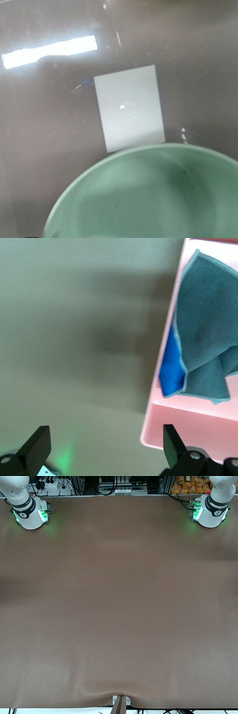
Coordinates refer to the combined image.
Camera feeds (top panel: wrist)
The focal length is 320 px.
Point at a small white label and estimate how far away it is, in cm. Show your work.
Position in the image: (129, 108)
Edge pixels: (124, 70), (137, 146)
Span in pixels = sqrt((137 - 124)**2 + (146 - 70)**2) = 77 px
Real span ~ 4.5 cm
Distance from the camera = focal length * real span / span in pixels = 320 * 4.5 / 77 = 18.7 cm
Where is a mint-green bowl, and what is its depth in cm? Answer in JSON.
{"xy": [171, 236], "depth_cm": 20.4}
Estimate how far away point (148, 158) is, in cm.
19.3
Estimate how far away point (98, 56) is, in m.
0.182
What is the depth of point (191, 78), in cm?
18.2
